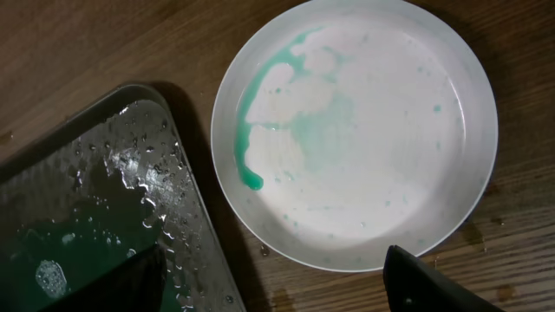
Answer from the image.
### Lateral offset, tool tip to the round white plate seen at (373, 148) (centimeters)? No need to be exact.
7 right

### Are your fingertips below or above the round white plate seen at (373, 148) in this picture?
below

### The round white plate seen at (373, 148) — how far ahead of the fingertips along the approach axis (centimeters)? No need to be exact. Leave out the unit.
12

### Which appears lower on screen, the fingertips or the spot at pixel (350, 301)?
the spot at pixel (350, 301)

